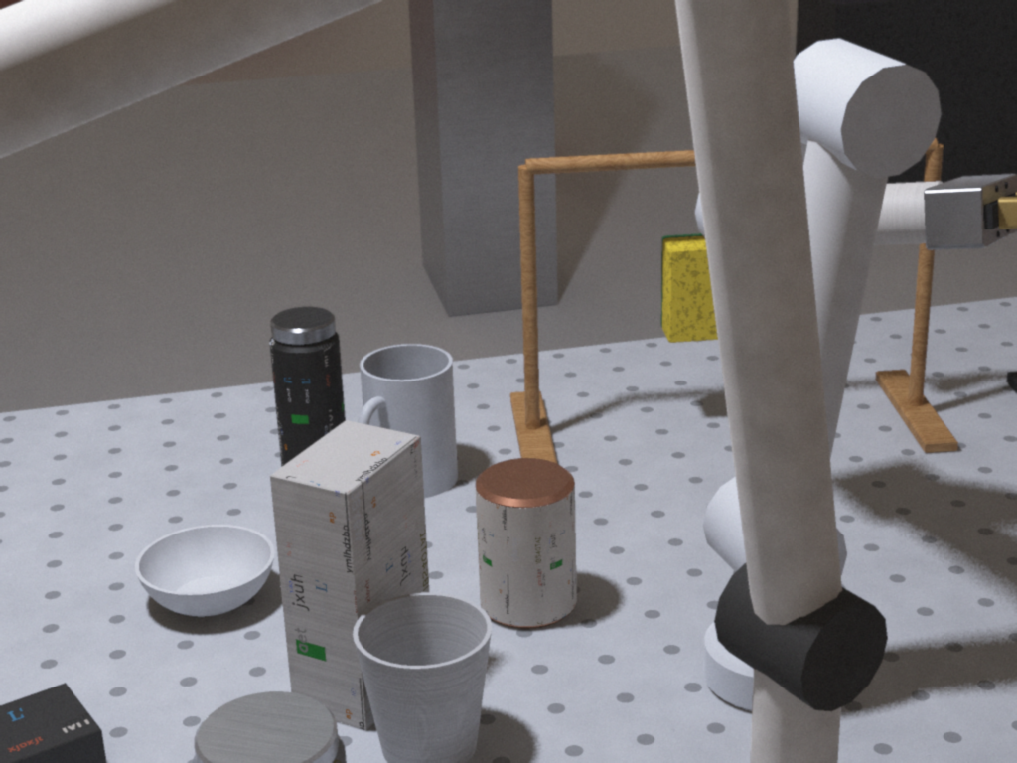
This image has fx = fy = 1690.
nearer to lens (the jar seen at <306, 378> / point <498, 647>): Point <498, 647>.
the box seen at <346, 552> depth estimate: 4 feet.
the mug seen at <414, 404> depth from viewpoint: 5 feet.
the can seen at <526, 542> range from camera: 4 feet.
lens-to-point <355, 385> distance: 6 feet.
